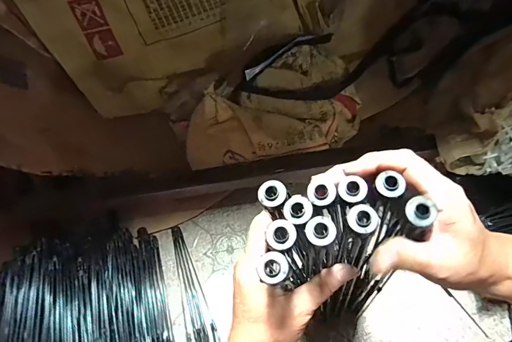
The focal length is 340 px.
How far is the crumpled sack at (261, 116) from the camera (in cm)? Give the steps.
Endpoints: (187, 130), (359, 102)
Physical size ≈ 34.6 cm
Size in pixels = √((359 − 187)² + (130 − 102)²) = 174 px
Distance from the camera = focal length × physical size / size in pixels = 340 × 34.6 / 174 = 67.6 cm
